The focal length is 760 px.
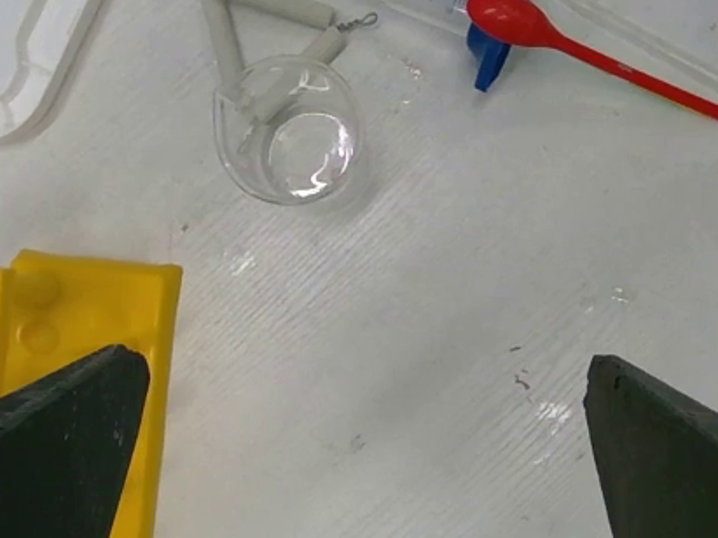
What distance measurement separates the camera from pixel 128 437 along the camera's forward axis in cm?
14.4

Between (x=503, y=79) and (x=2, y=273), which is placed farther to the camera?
(x=503, y=79)

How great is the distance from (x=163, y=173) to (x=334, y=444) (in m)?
0.153

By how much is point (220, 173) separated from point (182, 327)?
0.076m

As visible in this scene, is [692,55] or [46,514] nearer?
[46,514]

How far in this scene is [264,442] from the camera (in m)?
0.362

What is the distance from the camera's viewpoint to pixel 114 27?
1.198 ft

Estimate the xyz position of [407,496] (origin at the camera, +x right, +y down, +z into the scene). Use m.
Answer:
(0.023, 0.109, 0.358)

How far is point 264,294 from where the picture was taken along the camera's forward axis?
1.187 ft

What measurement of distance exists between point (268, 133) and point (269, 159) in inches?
0.48

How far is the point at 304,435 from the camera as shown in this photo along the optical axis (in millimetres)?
361

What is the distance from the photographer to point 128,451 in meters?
0.145

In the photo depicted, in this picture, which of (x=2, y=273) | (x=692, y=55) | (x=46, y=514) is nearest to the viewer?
(x=46, y=514)

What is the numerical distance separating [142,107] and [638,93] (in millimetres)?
234

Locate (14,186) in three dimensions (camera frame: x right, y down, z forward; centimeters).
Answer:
(-16.5, -4.0, 36.9)

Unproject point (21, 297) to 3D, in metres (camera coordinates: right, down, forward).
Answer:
(-0.146, 0.013, 0.331)

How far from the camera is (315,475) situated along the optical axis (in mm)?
361

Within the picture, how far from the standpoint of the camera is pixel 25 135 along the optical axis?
0.368 meters

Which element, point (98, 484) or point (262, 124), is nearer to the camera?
point (98, 484)

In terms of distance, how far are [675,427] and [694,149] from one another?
28.3 centimetres

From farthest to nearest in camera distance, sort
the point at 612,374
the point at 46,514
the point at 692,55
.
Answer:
1. the point at 692,55
2. the point at 612,374
3. the point at 46,514

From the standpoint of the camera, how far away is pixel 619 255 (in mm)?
350

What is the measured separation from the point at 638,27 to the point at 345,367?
211mm
